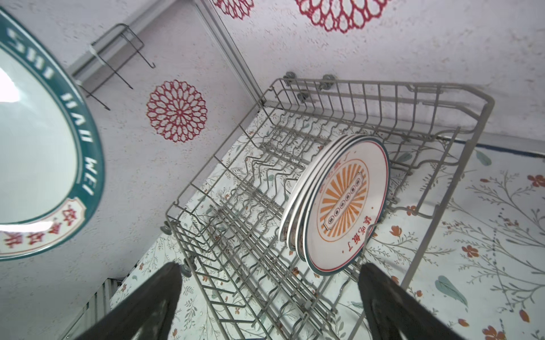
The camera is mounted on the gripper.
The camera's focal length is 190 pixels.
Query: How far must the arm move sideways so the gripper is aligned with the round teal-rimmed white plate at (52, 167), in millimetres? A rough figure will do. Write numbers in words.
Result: Left by one hundred fifty-six millimetres.
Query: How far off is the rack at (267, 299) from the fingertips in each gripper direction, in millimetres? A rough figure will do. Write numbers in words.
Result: Left by two millimetres; down by two hundred fifty millimetres; forward by one hundred thirty-two millimetres.
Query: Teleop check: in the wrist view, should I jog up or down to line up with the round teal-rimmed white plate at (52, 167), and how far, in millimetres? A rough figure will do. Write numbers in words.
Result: Up by twenty-five millimetres.
